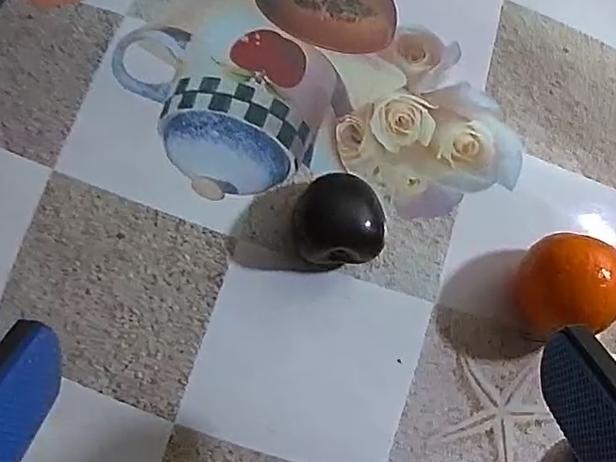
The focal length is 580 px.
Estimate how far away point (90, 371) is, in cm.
16.4
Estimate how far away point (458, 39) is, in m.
0.212
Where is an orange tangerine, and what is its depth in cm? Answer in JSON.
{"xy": [573, 281], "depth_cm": 15.4}
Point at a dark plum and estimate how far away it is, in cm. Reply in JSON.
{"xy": [337, 221], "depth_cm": 16.6}
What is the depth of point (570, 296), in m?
0.154
